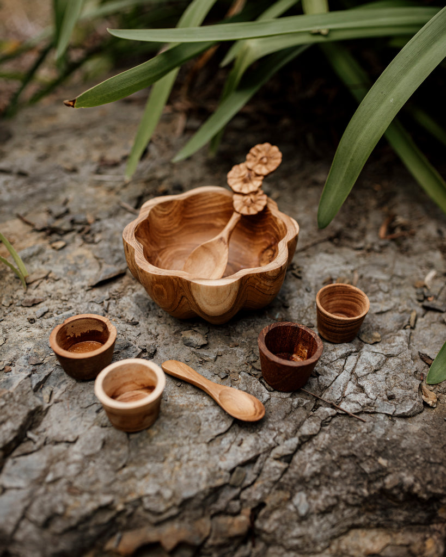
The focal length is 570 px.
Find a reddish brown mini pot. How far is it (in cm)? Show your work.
Pixel: (288, 354)
Opposite edges: (283, 390), (292, 323)
Size in pixels = √((292 - 283)² + (390 - 323)²) = 68 px
Physical size ≈ 5.4 cm
Distance from the camera = focal length · physical size / size in pixels = 570 · 5.4 / 68 = 45.3 cm
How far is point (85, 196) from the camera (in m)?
0.64
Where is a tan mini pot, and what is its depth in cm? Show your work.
Pixel: (131, 393)
Opposite edges: (129, 431), (132, 358)
Size in pixels = √((132 - 129)² + (431 - 358)²) = 73 px
Physical size ≈ 5.3 cm
Distance from the camera = focal length · physical size / size in pixels = 570 · 5.3 / 73 = 41.4 cm
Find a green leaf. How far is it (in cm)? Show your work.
Pixel: (282, 25)
Opposite edges: (109, 31), (437, 12)
Size in pixels = √((437 - 109)² + (31 - 12)²) = 329 px
Physical size ≈ 30.5 cm
Distance from the camera = focal length · physical size / size in pixels = 570 · 30.5 / 329 = 52.8 cm
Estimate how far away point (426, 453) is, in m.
0.42
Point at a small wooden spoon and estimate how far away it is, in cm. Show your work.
Pixel: (219, 392)
Opposite edges: (164, 362), (262, 416)
Size in pixels = √((262 - 164)² + (416 - 362)²) = 112 px
Physical size ≈ 8.5 cm
Distance from the camera = focal length · physical size / size in pixels = 570 · 8.5 / 112 = 43.3 cm
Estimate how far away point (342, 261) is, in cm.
58.3
